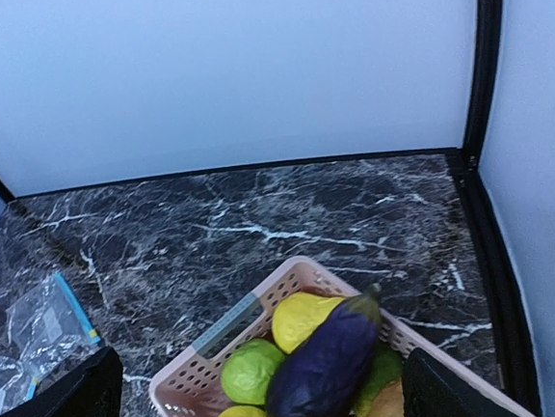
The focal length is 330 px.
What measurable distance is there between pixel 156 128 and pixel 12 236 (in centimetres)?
48.9

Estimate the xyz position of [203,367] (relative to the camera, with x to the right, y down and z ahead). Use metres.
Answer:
(-0.073, 0.161, 0.303)

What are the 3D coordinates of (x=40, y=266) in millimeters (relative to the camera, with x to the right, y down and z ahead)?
(-468, 118, 532)

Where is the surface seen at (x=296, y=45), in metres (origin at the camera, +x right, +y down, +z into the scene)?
(0.029, -0.231, 0.432)

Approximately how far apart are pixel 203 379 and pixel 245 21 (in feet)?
1.492

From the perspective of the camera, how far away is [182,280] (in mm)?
448

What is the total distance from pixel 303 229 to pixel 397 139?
0.232 meters

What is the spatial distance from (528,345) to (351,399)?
9.57 inches

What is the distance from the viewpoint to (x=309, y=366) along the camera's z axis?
237 mm

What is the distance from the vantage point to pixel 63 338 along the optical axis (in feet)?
1.358

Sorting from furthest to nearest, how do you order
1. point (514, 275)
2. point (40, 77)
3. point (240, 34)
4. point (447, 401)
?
1. point (40, 77)
2. point (240, 34)
3. point (514, 275)
4. point (447, 401)

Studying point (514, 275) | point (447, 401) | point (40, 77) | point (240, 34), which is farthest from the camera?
point (40, 77)

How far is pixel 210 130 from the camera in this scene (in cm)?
56.0

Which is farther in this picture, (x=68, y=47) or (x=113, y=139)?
(x=113, y=139)

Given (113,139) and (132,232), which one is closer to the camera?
(132,232)

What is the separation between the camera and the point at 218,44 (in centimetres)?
44.1

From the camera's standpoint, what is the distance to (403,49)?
413 millimetres

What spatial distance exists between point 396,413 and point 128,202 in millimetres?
570

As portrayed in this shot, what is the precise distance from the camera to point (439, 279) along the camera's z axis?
1.187 feet

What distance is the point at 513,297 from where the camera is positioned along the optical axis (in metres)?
0.333

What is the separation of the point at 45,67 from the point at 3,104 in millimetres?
197

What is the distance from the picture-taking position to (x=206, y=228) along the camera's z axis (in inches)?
19.80

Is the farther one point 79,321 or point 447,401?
point 79,321
